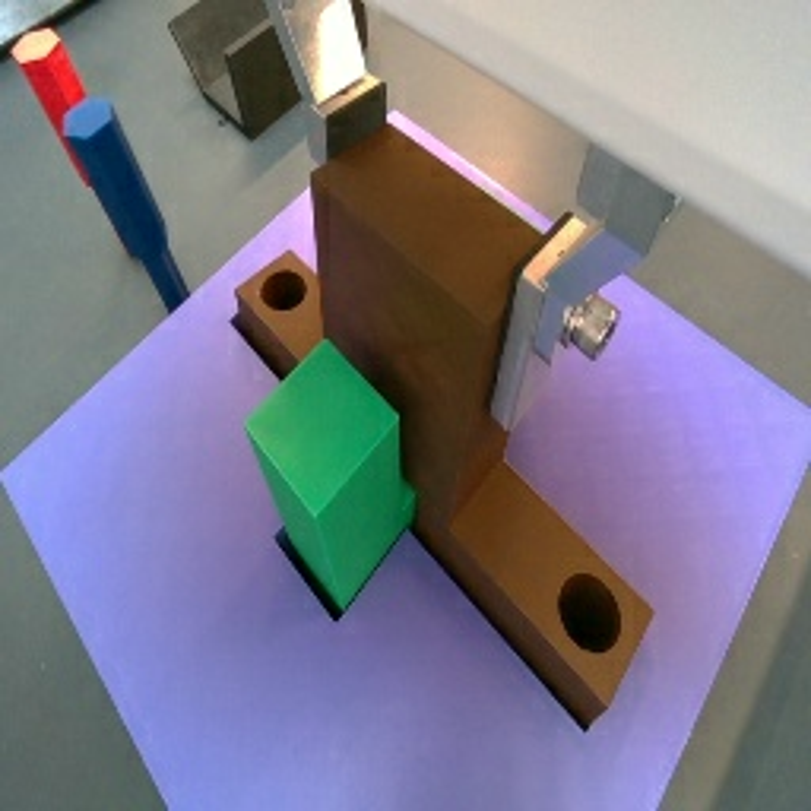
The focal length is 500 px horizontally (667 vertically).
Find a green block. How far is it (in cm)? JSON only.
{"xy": [324, 445], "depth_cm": 13.2}
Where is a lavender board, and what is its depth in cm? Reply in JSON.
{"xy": [147, 508], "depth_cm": 18.7}
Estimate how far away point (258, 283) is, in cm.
22.2
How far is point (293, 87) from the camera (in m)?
0.363
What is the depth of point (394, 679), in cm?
15.9
